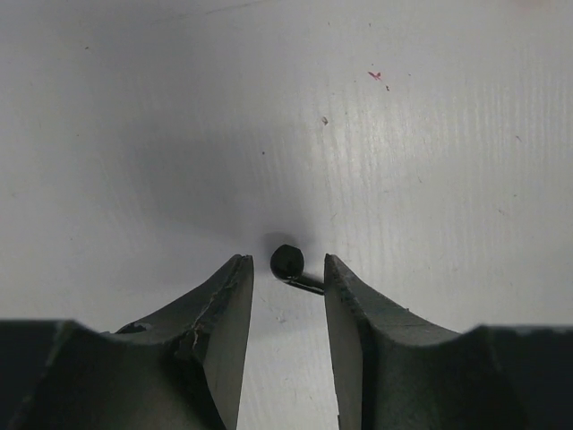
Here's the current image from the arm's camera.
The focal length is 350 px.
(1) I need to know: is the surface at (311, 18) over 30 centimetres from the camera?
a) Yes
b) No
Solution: b)
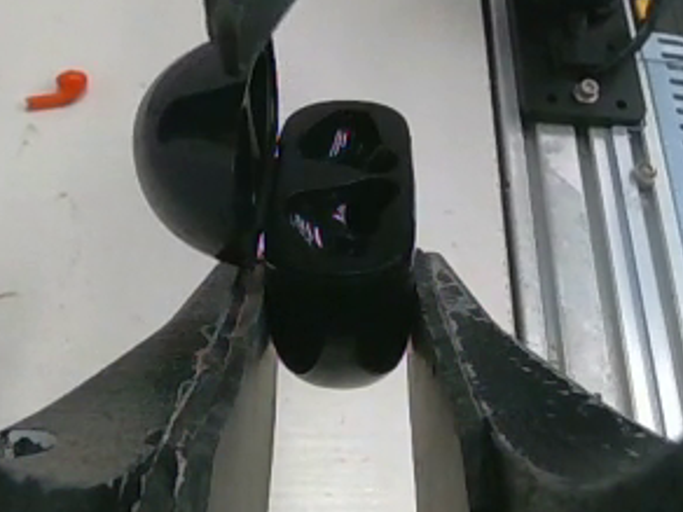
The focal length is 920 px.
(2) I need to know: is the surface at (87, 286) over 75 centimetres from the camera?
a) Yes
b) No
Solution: b)
